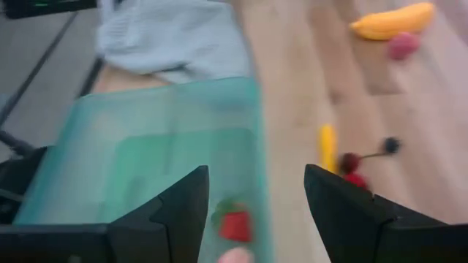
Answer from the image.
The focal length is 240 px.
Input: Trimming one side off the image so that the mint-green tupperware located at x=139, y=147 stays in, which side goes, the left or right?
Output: right
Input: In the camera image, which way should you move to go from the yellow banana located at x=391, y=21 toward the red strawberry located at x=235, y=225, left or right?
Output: left
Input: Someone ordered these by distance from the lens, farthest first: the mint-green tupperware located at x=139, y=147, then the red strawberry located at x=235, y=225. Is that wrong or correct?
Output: correct
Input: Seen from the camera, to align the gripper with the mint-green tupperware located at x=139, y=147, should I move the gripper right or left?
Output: left
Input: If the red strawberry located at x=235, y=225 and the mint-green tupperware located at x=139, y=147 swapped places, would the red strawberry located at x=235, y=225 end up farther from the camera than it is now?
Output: yes
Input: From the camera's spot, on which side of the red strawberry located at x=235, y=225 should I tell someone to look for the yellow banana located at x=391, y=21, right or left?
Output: right
